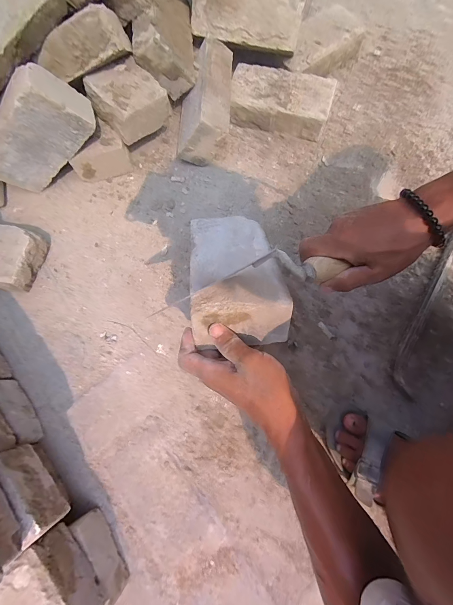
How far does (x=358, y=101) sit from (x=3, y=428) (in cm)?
87.1

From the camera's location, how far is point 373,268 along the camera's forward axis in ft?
0.94

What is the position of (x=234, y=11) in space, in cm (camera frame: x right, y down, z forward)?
(1.4, -52.8, 52.1)

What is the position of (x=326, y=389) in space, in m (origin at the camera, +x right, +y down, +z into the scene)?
(0.169, 0.145, 0.485)

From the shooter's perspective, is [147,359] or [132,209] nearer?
[147,359]

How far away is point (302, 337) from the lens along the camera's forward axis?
1.663 ft

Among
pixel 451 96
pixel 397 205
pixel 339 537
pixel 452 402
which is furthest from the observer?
pixel 451 96

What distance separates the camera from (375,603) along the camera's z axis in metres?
0.20

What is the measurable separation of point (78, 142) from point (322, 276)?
1.563 feet

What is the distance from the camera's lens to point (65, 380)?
47.5 centimetres

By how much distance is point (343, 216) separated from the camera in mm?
300

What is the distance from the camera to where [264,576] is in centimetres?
41.2

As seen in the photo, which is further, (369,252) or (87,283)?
(87,283)

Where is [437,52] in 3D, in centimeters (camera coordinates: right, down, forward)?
(48.1, -56.8, 65.1)

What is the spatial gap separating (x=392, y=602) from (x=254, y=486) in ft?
0.93

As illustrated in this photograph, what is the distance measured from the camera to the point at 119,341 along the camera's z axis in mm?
500

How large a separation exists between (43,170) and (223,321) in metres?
0.48

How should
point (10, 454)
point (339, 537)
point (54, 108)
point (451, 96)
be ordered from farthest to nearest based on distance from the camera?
point (451, 96) → point (54, 108) → point (10, 454) → point (339, 537)

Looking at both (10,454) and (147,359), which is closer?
(10,454)

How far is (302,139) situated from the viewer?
59.9 cm

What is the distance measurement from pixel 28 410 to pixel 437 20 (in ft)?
3.87

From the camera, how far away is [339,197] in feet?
1.90

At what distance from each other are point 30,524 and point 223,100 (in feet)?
2.22
